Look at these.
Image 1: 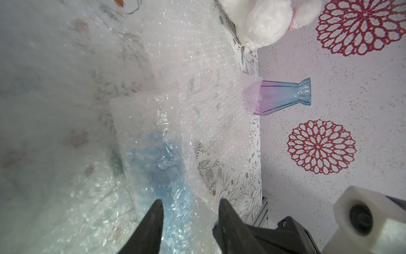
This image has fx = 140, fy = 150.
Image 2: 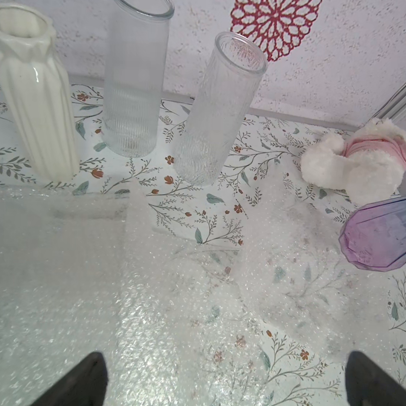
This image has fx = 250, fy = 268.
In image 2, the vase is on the left.
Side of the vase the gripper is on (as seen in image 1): left
